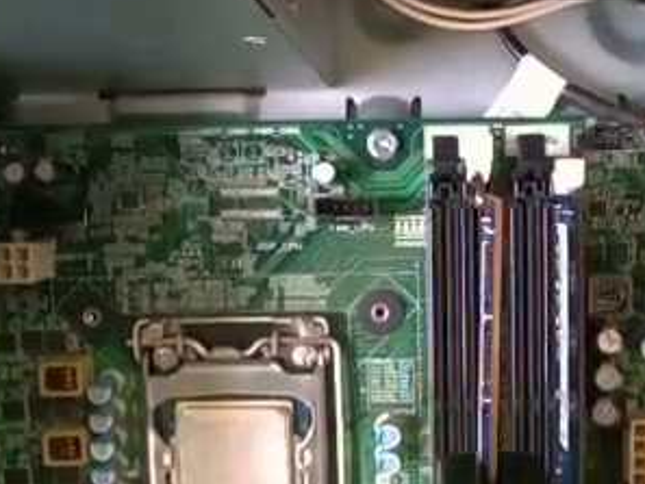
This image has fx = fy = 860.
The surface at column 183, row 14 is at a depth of 13.1 cm.
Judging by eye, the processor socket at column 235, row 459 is 22.4 cm from the camera.
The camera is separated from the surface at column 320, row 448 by 22.3 cm.
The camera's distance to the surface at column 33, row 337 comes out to 23.2 cm.
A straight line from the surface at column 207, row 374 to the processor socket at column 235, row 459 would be 2.3 cm long.
